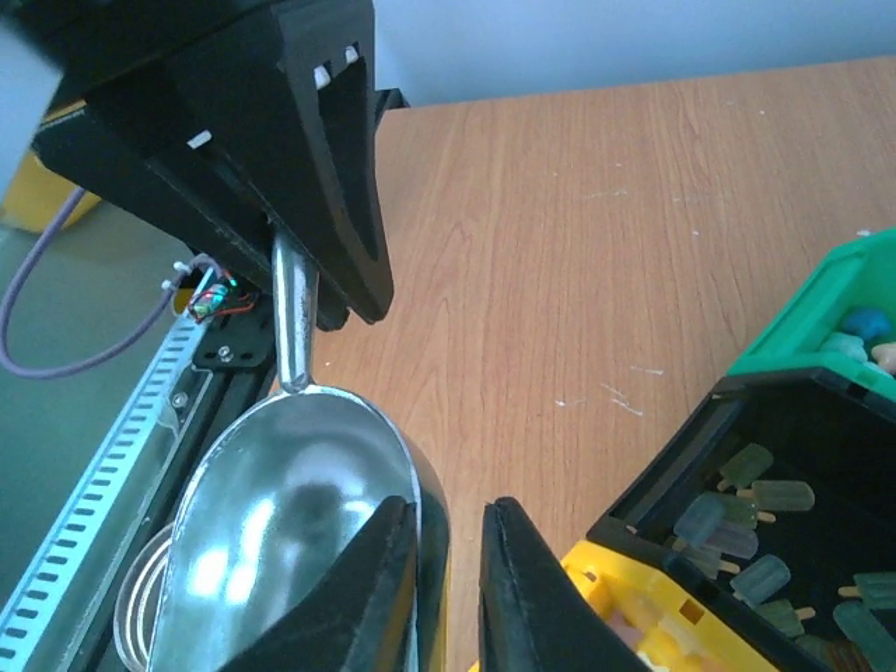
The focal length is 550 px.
- Is the silver metal scoop @ (297, 475) within 2 inches of the gripper's line of approach? Answer yes or no.
- yes
- How much approach distance remains between the fingertips and the silver metal scoop @ (297, 475)?
- In the pointing direction, the distance still to close between the jaws and the silver metal scoop @ (297, 475) is 1.0 inches.
